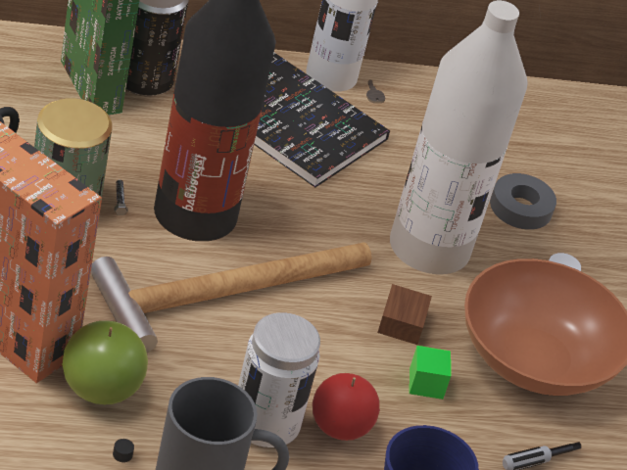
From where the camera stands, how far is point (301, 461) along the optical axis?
180.2 centimetres

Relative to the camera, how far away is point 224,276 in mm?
1924

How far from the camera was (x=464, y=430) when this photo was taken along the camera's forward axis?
186.9cm

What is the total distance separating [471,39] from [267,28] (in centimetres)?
19.6

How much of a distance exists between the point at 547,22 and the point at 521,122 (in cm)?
24.0

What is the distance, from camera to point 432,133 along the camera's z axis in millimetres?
1919

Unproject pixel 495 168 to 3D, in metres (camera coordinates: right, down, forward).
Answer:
(0.181, -0.066, 1.942)

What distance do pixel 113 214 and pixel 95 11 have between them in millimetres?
217

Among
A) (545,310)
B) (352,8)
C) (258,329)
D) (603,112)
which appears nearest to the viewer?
(258,329)

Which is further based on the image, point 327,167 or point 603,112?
point 603,112

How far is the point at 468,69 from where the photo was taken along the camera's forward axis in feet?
6.11

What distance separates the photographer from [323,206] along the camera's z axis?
2.07m

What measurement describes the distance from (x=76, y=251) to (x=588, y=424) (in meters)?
0.54

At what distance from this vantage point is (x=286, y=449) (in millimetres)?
1712

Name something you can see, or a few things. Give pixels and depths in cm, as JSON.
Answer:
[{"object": "bolt", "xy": [120, 205], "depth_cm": 199.1}, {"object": "jar", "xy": [280, 372], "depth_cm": 173.4}]

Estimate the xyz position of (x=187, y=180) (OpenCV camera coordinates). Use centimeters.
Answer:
(-12.5, -5.4, 193.9)

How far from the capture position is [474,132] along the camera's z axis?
1.89 m

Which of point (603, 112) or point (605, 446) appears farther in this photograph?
point (603, 112)
